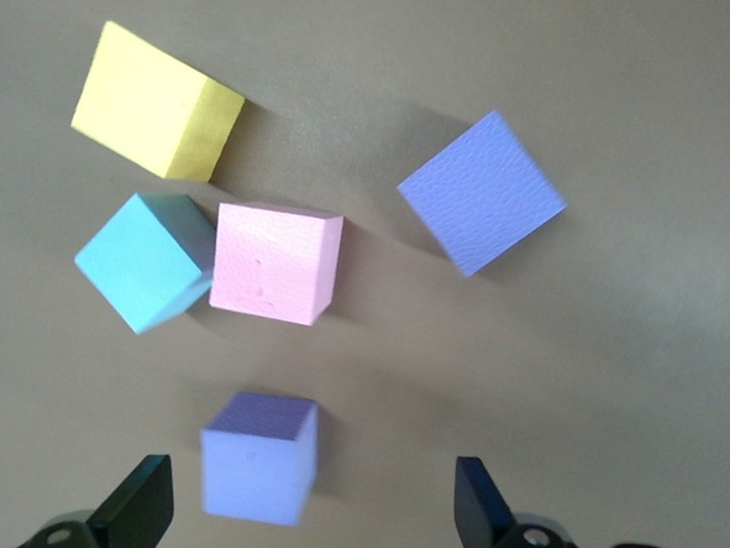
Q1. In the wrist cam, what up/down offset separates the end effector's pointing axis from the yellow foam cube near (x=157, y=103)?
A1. Looks like 16.1 centimetres up.

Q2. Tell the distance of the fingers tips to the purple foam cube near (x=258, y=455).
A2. Distance is 13.6 centimetres.

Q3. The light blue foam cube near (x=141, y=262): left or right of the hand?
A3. Pretty sure it's left.

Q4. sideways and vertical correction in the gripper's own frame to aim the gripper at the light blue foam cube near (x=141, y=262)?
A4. Move the gripper 10.7 centimetres left and 7.5 centimetres up.

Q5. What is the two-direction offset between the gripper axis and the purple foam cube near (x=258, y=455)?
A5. In the gripper's own frame, pointing the fingers straight at the purple foam cube near (x=258, y=455) calls for a shift of 4.1 centimetres left and 4.2 centimetres down.

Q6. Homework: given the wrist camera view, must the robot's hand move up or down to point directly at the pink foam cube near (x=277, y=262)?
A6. It's up.

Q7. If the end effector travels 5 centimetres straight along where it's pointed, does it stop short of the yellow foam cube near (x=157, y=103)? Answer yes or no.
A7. yes

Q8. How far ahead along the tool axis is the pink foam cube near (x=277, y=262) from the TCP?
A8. 10.4 centimetres.

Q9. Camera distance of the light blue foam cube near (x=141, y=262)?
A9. 27.6 centimetres from the camera.

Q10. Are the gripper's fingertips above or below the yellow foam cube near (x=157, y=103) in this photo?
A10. In the photo, the gripper's fingertips are below the yellow foam cube near (x=157, y=103).

